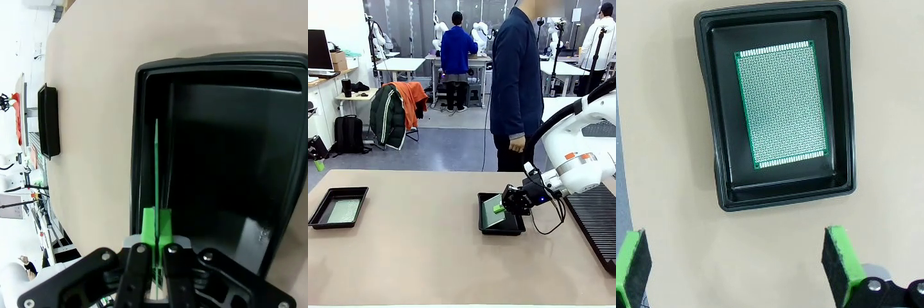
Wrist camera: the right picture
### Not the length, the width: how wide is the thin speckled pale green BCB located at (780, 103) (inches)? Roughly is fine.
I'd put it at 3 inches.

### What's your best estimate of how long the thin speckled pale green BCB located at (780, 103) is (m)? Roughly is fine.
About 0.12 metres, I think.

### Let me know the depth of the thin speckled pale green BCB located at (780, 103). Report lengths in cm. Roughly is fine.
That's 32 centimetres.

